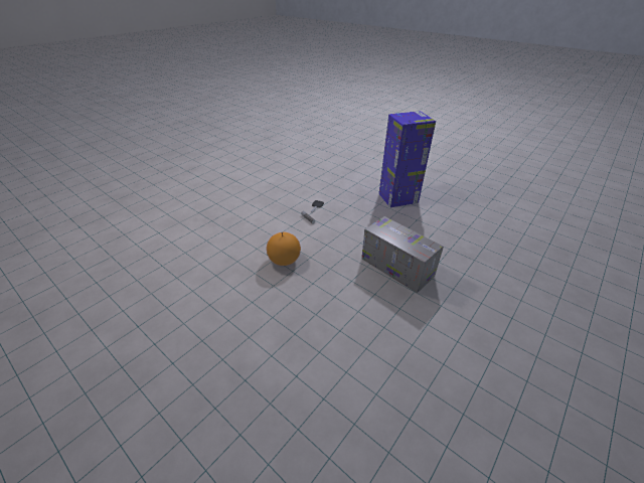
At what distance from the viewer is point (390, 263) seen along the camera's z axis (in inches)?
24.81

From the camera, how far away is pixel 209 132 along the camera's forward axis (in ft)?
3.934

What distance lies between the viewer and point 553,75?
1.816m

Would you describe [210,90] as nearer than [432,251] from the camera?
No

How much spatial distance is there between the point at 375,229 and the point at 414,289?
12.7 cm

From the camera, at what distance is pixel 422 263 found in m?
0.574

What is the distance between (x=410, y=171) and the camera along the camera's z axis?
2.566 ft

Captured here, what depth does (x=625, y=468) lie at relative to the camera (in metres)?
0.404

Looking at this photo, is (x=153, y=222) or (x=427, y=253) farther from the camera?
(x=153, y=222)

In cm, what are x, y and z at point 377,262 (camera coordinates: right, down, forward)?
(10.7, 3.9, 65.6)

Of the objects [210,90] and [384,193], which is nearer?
[384,193]

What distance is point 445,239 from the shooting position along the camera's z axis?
737 mm

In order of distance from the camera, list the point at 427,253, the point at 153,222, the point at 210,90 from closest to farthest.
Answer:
the point at 427,253 → the point at 153,222 → the point at 210,90

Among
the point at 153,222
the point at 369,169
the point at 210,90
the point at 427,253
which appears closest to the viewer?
the point at 427,253

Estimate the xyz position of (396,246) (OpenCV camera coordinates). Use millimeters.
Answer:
(131, 8, 602)

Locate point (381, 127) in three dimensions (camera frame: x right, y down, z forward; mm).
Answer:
(216, -413, 1241)

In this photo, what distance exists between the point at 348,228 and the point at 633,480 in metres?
0.564

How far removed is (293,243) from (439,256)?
26.5cm

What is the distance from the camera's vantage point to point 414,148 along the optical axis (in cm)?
74.7

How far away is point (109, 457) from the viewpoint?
1.350 ft

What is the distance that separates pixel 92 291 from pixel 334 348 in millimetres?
449

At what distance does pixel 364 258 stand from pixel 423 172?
0.885 ft

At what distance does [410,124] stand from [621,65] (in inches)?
85.54
